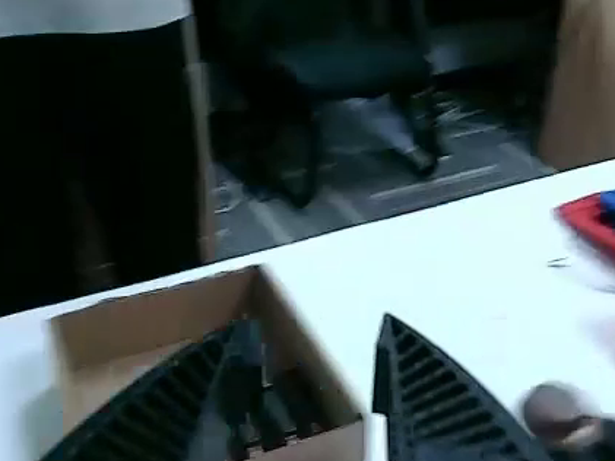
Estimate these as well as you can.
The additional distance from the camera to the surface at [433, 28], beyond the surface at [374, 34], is 42 centimeters.
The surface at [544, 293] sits 53 centimeters from the camera.
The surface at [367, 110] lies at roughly 239 centimeters from the camera.
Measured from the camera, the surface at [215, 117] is 218 centimeters away.
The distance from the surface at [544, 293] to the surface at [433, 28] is 208 centimeters.
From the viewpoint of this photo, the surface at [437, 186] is 202 centimeters away.
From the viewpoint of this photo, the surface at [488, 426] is 9 centimeters away.
